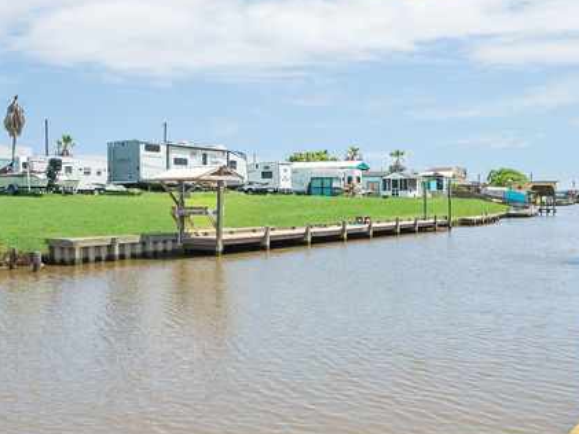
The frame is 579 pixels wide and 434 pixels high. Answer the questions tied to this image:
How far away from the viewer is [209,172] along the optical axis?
32.7m

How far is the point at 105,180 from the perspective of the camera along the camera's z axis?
62.4 meters

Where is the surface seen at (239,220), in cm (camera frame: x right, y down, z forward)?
(-287, 21, 4337)

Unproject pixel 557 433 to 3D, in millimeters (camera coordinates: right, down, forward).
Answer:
(3189, 2568, 8174)

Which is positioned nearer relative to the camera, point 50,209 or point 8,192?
point 50,209

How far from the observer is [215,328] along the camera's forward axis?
15.7 meters

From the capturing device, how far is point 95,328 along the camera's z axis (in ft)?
51.9

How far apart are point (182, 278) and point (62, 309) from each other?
7.00 metres

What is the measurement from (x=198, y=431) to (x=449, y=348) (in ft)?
19.5

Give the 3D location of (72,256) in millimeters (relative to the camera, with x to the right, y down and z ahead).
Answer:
(-8297, 1518, 28239)

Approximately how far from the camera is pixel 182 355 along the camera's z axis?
13.2m

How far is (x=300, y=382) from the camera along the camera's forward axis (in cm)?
1099

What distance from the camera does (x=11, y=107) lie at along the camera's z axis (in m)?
82.1

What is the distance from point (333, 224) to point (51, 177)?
24.3 m

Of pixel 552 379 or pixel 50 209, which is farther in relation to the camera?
pixel 50 209

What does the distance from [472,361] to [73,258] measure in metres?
19.9

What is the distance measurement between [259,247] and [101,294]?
14831 mm

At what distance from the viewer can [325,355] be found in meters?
12.9

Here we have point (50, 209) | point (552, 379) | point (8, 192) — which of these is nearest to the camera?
point (552, 379)

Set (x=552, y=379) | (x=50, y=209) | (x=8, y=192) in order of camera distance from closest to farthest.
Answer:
(x=552, y=379), (x=50, y=209), (x=8, y=192)

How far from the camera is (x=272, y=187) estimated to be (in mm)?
76012

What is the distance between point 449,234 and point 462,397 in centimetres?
4204
